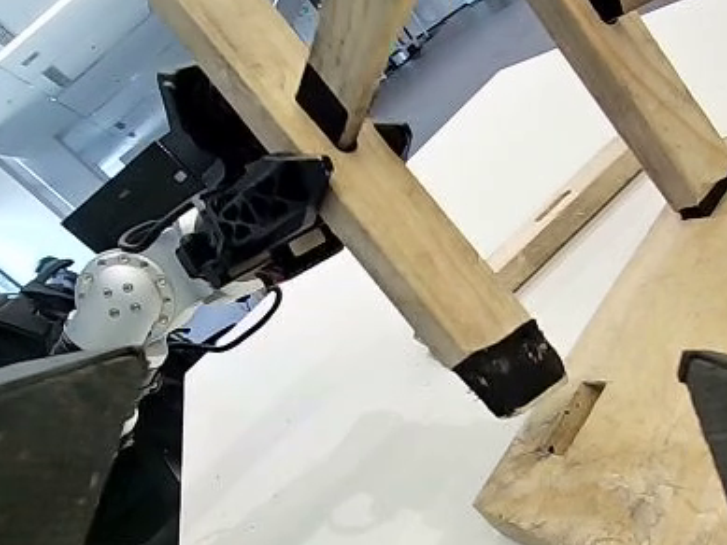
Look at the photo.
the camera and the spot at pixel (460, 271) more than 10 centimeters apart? yes
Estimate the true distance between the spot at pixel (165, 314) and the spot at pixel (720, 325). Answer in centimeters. About 28.2 centimeters.
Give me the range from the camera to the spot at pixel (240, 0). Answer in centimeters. Around 25.4 centimeters.
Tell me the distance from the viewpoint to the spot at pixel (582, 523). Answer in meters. 0.180 meters from the camera.
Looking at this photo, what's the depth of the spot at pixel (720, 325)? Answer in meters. About 0.201 meters from the camera.
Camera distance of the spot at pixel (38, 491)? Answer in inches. It's about 2.8 inches away.
